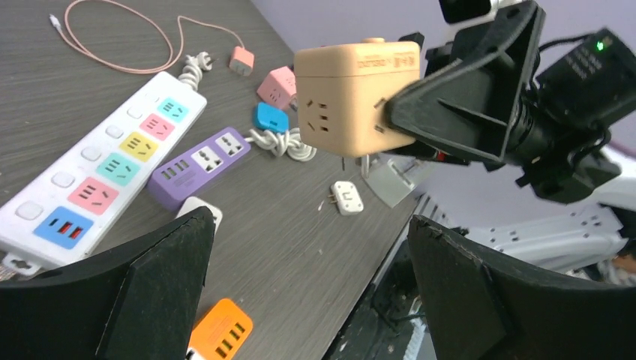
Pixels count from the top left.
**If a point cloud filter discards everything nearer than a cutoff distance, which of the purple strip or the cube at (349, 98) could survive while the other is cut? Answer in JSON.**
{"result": "the purple strip"}

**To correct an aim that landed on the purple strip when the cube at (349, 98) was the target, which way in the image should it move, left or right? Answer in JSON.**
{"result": "right"}

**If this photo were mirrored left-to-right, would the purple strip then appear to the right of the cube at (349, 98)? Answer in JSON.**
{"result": "yes"}

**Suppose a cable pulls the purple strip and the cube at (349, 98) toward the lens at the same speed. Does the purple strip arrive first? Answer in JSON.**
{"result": "no"}

